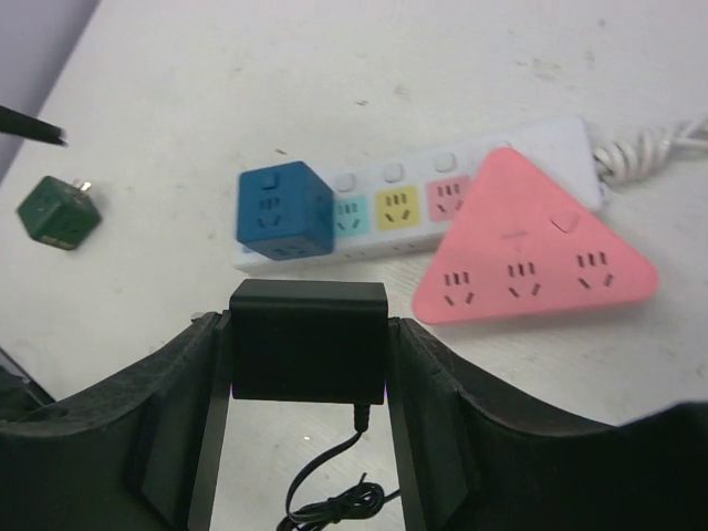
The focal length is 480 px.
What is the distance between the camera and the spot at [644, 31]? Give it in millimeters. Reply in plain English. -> The camera is 391 millimetres from the spot at [644, 31].
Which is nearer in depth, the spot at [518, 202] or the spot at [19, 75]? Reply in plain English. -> I'd say the spot at [518, 202].
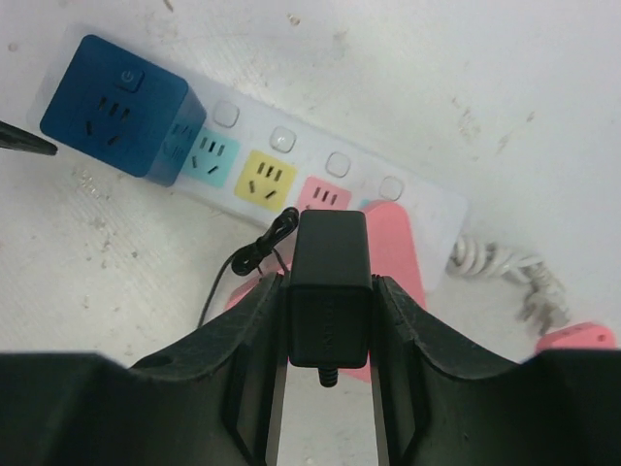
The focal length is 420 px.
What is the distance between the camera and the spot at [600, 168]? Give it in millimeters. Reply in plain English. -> The camera is 344 millimetres from the spot at [600, 168].
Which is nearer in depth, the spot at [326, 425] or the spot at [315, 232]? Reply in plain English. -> I'd say the spot at [315, 232].
